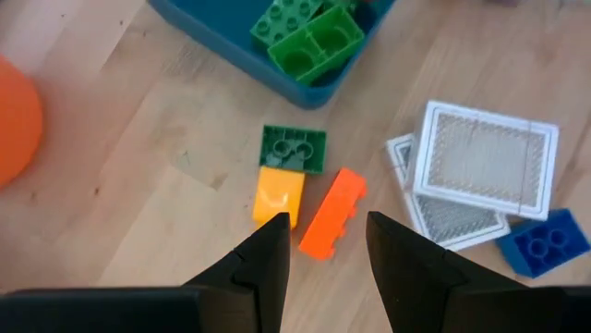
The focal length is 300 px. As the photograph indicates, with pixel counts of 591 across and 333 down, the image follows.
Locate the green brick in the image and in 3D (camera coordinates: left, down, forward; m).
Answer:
(293, 149), at (0.003, -0.015, 0.219)

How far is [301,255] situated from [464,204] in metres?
0.125

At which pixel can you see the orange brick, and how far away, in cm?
(333,215), 20.3 cm

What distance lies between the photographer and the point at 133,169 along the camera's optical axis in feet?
0.788

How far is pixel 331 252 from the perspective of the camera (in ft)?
0.666

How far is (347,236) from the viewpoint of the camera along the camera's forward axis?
23.2 cm

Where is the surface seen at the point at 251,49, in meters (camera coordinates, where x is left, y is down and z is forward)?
(0.038, -0.099, 0.247)

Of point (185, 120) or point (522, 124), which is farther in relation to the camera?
point (185, 120)

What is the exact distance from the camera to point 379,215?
102 millimetres

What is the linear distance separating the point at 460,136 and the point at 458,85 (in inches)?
2.66

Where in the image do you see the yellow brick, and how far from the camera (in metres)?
(280, 196), 0.205 metres

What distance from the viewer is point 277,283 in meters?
0.079

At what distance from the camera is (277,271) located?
7.8 cm

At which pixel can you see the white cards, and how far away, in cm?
(485, 166), 20.0 cm

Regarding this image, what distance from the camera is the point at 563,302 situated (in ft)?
0.113

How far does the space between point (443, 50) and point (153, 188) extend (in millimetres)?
264

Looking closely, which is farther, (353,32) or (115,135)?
(115,135)

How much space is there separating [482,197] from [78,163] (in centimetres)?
30.5

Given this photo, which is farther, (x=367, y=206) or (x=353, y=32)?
(x=367, y=206)

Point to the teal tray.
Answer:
(242, 46)

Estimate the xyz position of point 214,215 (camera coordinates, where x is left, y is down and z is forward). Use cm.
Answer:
(6.5, 3.6, 23.5)

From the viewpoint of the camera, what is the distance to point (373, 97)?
24.5 centimetres
